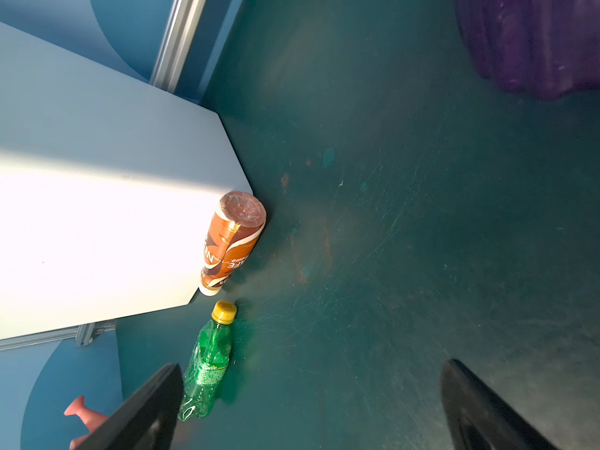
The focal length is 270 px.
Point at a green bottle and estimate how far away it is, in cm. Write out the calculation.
Position in the image: (208, 363)
Opposite edges: (189, 417), (230, 303)
Size in pixels = √((230 - 189)² + (417 - 303)²) = 121 px
Actual size ≈ 15.7 cm
Depth = focal length × actual size / size in pixels = 270 × 15.7 / 121 = 35.0 cm
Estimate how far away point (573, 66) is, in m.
0.120
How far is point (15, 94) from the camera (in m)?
0.230
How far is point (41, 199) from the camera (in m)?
0.225
